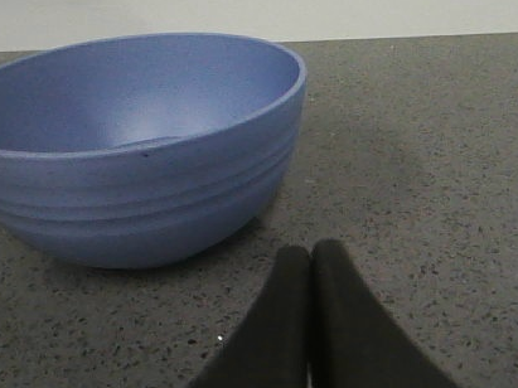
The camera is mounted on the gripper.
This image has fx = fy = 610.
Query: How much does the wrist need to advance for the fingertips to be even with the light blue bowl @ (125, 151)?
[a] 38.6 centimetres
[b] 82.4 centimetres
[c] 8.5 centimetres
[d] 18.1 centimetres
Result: [c] 8.5 centimetres
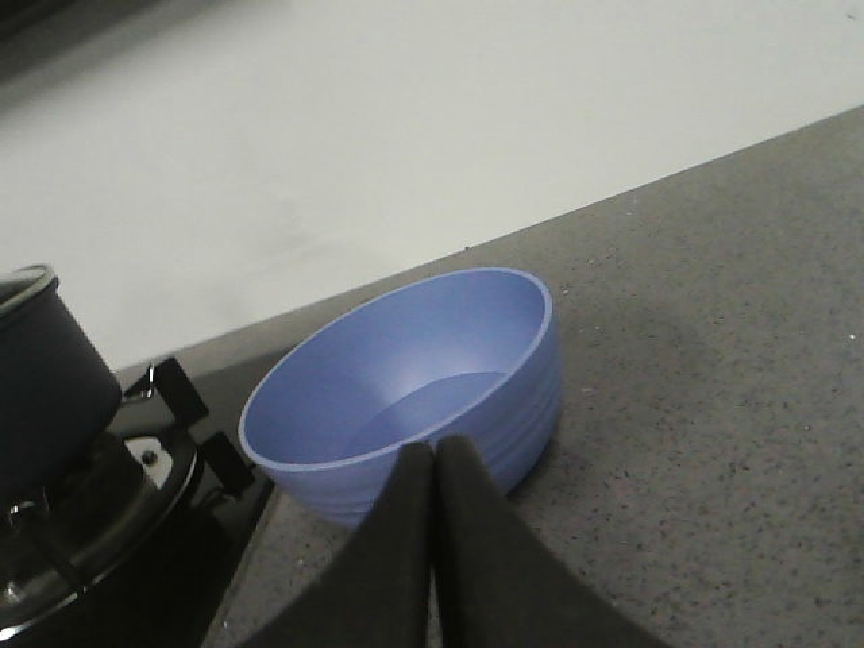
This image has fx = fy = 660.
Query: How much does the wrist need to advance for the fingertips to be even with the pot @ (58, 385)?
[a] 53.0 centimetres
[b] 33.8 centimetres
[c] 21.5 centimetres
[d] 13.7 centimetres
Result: [c] 21.5 centimetres
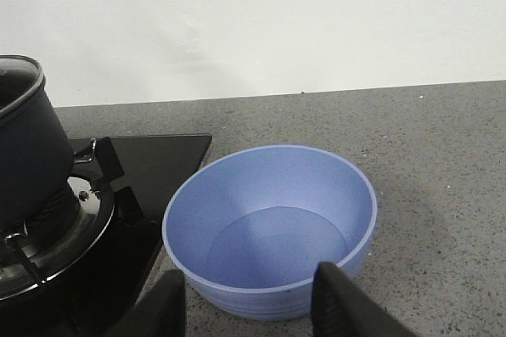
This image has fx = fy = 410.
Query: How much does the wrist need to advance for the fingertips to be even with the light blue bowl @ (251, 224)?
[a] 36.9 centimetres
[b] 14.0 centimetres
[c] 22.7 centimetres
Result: [c] 22.7 centimetres
